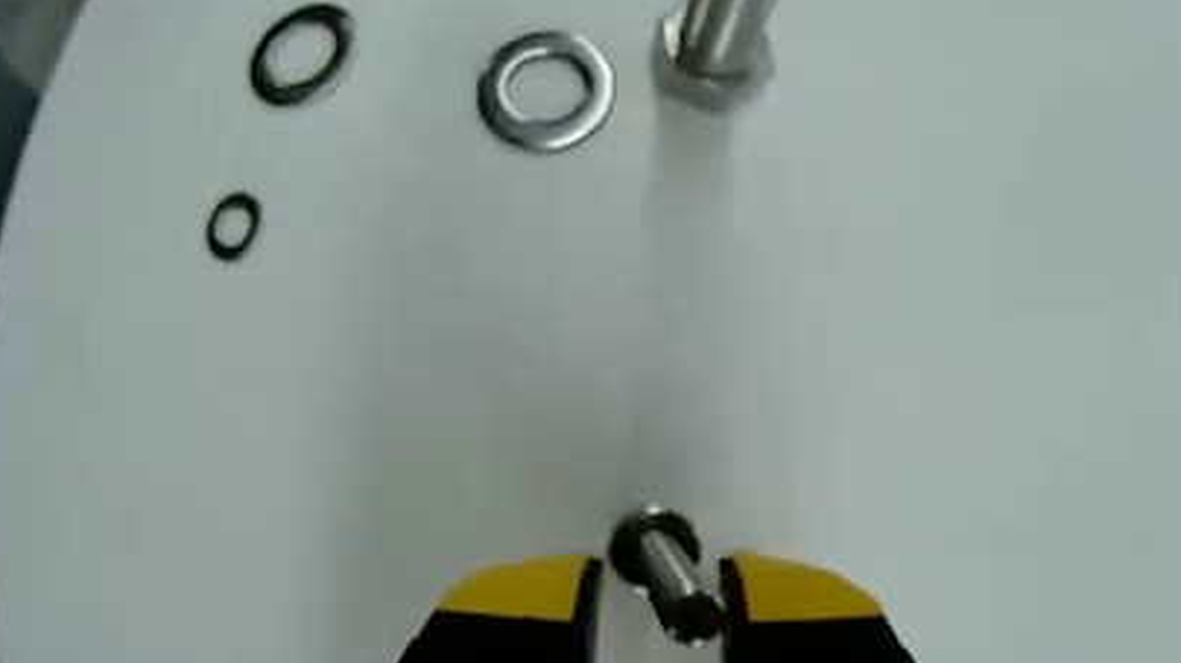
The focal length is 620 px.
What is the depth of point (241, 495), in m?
0.126
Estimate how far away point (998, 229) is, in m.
0.161
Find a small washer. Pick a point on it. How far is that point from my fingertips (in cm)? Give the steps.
Where the fingertips would meet: pixel (660, 569), depth ~ 12.5 cm
Small washer: pixel (542, 135), depth ~ 15.3 cm
Ahead = object depth - fingertip depth = 15.3 - 12.5 = 2.8 cm
Right of the fingertips ~ -2.9 cm
Down from the fingertips ~ -10.0 cm
Distance = sqrt(ahead**2 + right**2 + down**2) = sqrt(2.8**2 + (-2.9)**2 + (-10.0)**2) = 10.8 cm
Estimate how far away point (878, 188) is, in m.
0.160
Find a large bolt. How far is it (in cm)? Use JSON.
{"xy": [711, 48], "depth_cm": 14.1}
